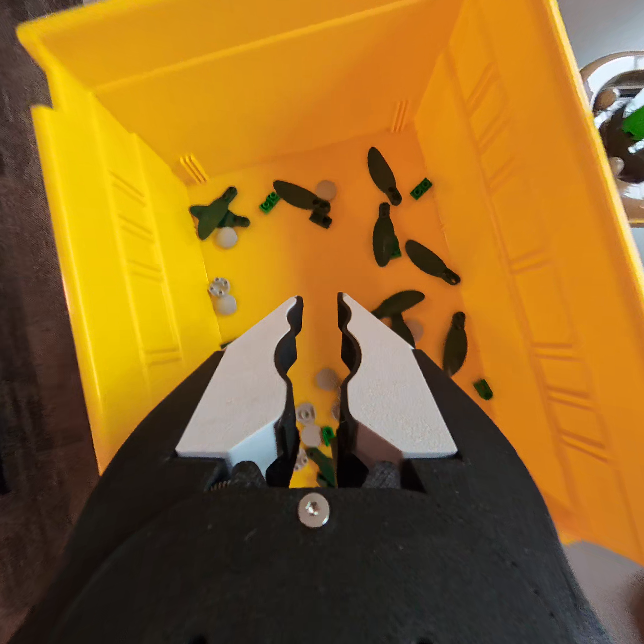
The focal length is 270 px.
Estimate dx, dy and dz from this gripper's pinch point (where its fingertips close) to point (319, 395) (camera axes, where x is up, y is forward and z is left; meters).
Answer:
(-0.069, 0.048, 0.001)

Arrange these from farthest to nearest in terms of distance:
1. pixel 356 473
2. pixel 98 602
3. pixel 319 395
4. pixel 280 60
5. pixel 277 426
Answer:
pixel 319 395 → pixel 356 473 → pixel 280 60 → pixel 277 426 → pixel 98 602

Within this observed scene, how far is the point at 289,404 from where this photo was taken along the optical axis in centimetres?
7.5

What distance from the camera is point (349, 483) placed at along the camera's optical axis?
0.18 m

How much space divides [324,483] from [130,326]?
0.523ft

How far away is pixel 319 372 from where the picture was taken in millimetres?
199

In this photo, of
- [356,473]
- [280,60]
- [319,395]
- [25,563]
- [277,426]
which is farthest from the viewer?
[25,563]

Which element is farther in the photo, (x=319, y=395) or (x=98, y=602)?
(x=319, y=395)

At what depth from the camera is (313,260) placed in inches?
8.08

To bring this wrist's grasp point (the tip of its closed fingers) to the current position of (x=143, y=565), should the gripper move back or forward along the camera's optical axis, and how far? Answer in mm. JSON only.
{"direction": "back", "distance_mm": 109}

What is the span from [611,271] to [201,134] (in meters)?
0.23

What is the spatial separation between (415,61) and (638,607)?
1.270 ft

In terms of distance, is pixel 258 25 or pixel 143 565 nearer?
pixel 143 565

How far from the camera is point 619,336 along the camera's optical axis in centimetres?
10.7

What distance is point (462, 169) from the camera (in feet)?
0.55

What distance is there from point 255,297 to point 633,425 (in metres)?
0.21

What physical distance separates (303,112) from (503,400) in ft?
0.76

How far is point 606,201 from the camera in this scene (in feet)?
0.33

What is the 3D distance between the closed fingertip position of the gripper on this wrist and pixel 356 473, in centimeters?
11.8

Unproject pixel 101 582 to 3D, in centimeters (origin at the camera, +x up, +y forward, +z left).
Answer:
(-4.1, 4.2, 3.4)

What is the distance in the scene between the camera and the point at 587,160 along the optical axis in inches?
4.10

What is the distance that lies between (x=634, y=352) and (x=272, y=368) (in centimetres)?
13.7

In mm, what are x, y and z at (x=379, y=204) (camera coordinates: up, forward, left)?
(89, 205, -44)

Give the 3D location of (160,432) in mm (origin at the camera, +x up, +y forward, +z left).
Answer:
(-28, 68, 41)

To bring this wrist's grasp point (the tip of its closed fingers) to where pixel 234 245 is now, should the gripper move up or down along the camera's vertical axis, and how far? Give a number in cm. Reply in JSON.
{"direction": "up", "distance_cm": 4.5}

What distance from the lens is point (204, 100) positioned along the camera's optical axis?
0.15 meters
